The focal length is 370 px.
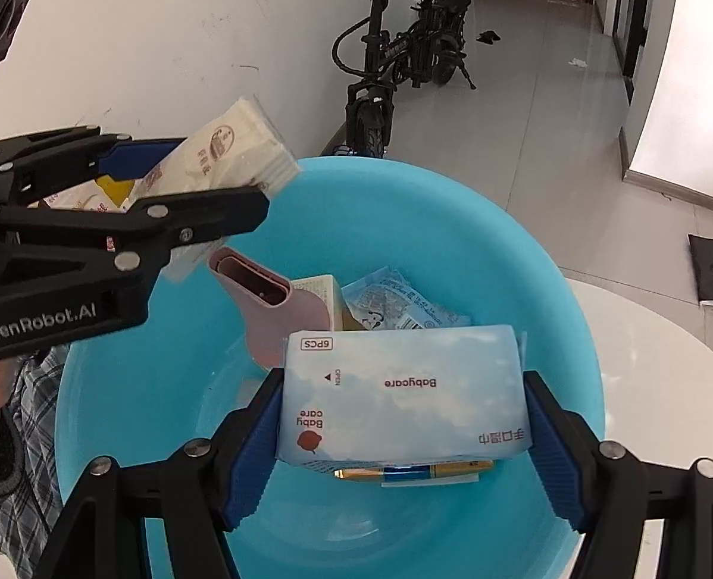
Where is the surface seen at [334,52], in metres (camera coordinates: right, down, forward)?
(-0.094, -0.764, 1.006)

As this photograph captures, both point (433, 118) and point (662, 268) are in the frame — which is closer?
point (662, 268)

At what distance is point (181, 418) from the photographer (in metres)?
0.25

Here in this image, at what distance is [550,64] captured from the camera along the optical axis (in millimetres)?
1633

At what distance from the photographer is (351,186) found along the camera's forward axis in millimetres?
226

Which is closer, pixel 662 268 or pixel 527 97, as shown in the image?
pixel 662 268

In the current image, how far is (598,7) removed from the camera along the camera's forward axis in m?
1.96

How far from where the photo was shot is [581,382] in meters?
0.12

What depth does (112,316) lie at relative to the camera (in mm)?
81

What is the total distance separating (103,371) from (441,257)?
23.6 cm

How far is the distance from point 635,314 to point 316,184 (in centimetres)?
26.8

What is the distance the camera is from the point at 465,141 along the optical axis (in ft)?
4.65

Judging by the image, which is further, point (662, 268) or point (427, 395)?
point (662, 268)

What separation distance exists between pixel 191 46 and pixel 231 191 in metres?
0.99

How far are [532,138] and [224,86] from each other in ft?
4.05

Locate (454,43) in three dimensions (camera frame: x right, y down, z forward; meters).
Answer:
(0.415, -1.126, 1.354)

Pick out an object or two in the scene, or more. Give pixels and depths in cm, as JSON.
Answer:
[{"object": "basin", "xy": [463, 237], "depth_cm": 19.1}, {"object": "pink case", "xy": [272, 303], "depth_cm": 18.6}, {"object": "light-blue Babycare wipes pack", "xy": [403, 392], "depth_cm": 10.1}, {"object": "white round table", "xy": [671, 386], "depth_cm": 19.7}]

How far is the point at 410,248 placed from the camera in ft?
0.74
